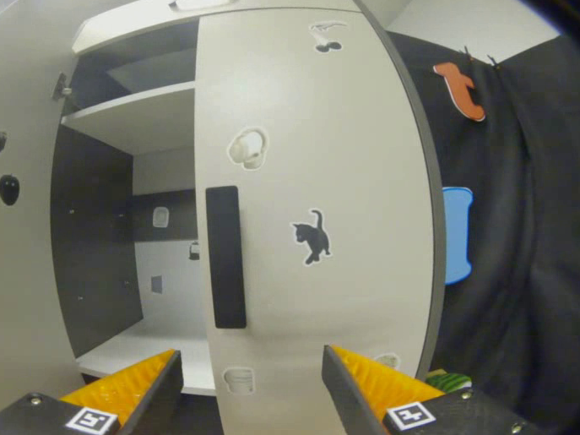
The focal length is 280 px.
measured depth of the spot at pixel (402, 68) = 28.2 cm
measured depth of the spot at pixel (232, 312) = 22.5 cm
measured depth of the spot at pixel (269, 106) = 27.3 cm
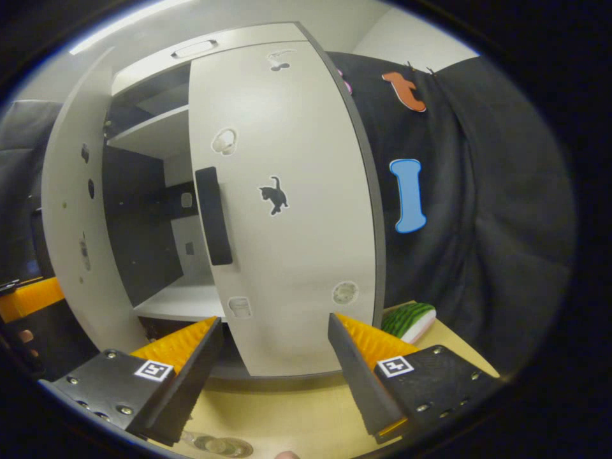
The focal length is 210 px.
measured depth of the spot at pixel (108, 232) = 26.4 cm
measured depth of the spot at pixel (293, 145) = 26.6 cm
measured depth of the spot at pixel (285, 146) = 26.6 cm
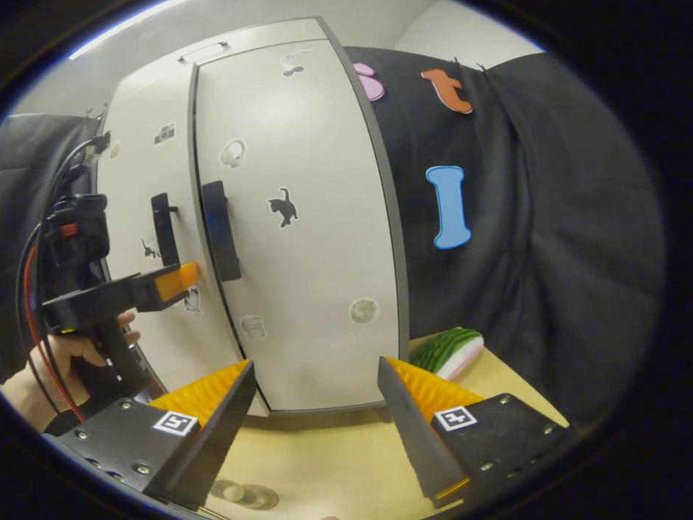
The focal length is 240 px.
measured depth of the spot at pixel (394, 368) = 12.9 cm
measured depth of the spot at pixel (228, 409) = 8.1 cm
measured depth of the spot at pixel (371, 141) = 28.9 cm
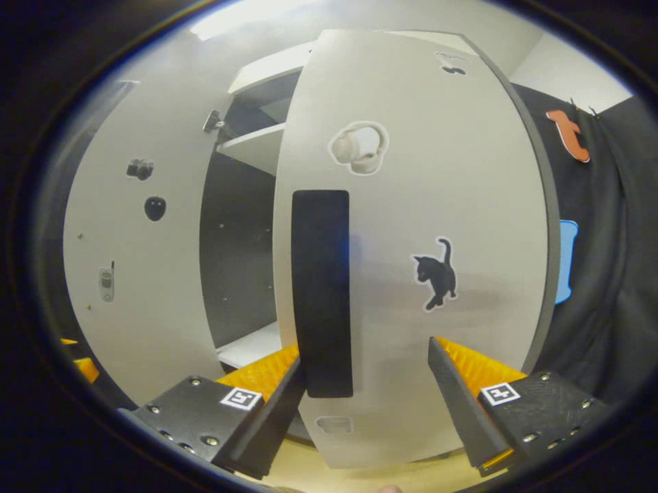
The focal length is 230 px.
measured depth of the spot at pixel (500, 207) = 13.6 cm
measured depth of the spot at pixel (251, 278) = 47.7 cm
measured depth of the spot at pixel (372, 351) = 14.8 cm
